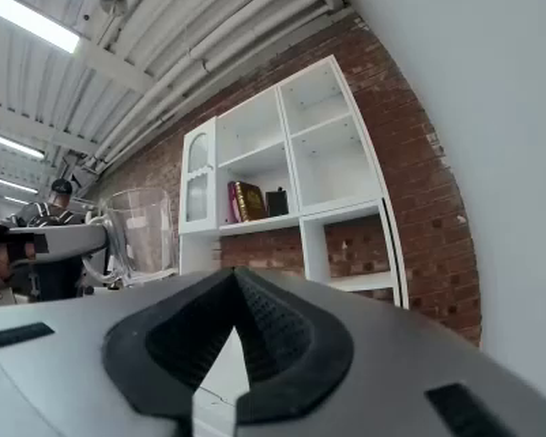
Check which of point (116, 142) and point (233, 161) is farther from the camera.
point (116, 142)
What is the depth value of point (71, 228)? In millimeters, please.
155
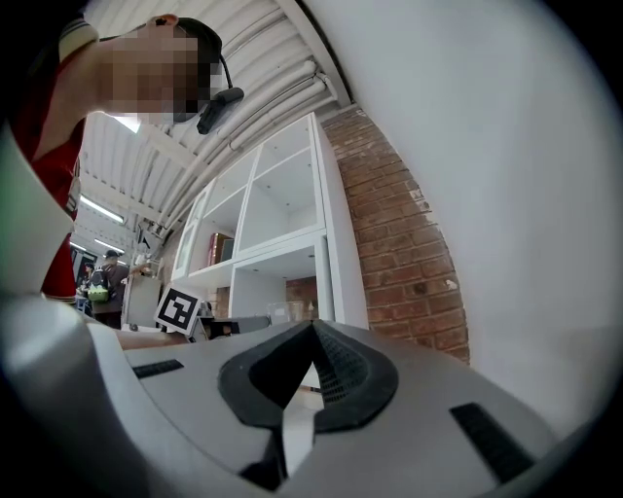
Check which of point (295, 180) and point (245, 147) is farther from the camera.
point (245, 147)
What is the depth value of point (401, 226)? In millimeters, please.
510
